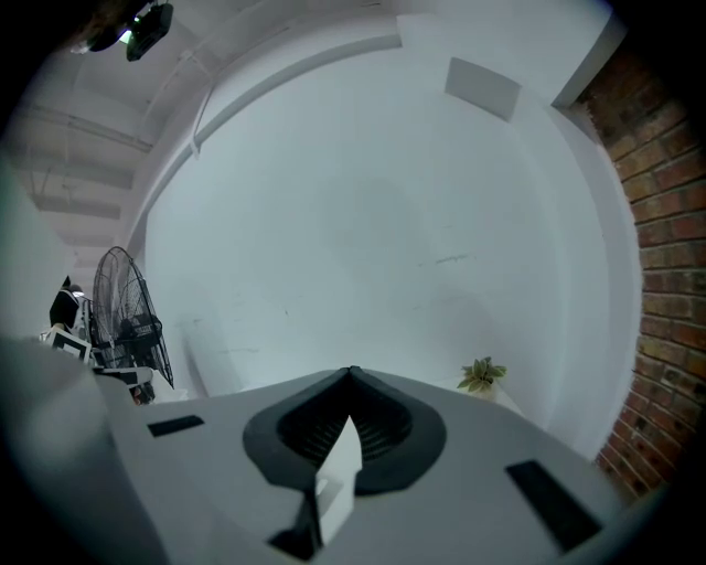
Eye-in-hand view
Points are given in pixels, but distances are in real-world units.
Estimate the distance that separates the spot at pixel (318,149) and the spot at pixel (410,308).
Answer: It comes to 531 mm.
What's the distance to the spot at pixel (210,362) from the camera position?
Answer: Looks like 573 mm.
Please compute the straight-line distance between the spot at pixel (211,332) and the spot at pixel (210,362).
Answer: Around 162 mm, point to point.
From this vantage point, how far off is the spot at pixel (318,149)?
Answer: The spot at pixel (318,149) sits about 423 mm away.
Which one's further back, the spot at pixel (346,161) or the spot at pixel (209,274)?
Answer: The spot at pixel (209,274).
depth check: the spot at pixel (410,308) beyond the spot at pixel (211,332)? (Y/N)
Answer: N
